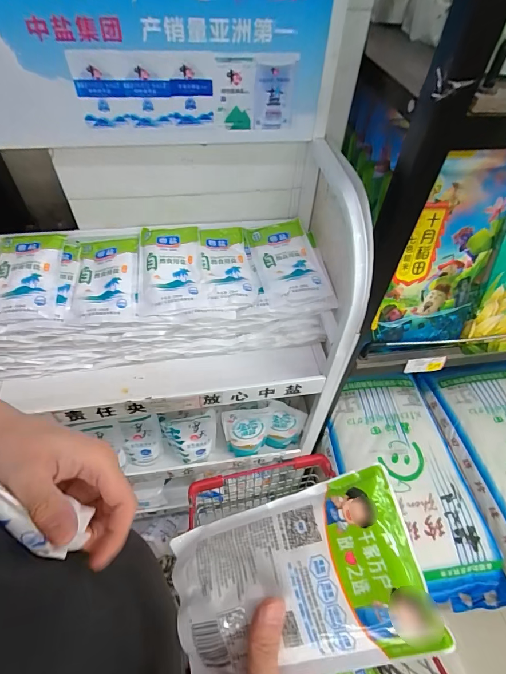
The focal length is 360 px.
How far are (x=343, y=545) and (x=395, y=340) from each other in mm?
577

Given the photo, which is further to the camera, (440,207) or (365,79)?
(440,207)

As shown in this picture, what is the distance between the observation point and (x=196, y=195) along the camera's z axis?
63.7cm

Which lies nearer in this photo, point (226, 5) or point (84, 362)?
point (226, 5)

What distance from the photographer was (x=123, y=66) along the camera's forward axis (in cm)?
45.8

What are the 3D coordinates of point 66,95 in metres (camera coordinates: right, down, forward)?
(-0.249, -0.322, 0.477)

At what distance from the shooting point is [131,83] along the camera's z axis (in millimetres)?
476

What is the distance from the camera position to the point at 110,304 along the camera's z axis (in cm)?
56.8

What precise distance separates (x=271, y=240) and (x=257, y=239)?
0.026 metres

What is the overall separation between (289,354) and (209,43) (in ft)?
1.571

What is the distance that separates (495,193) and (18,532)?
0.824m

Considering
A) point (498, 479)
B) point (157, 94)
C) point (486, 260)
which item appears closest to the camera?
point (157, 94)

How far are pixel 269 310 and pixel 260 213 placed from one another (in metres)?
0.211

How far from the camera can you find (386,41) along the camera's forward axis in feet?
1.915

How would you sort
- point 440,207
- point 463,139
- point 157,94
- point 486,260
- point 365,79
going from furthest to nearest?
1. point 486,260
2. point 440,207
3. point 365,79
4. point 157,94
5. point 463,139

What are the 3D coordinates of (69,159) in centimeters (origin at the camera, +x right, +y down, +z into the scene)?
(-28.3, -27.4, 55.2)

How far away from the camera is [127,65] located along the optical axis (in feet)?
1.504

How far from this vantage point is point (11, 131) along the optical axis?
49.6cm

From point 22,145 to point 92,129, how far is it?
104mm

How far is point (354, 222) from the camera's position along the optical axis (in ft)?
1.723

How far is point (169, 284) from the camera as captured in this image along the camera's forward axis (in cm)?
59.3

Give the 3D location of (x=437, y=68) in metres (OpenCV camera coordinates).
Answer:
(0.193, -0.282, 0.375)

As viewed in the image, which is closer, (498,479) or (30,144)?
(30,144)
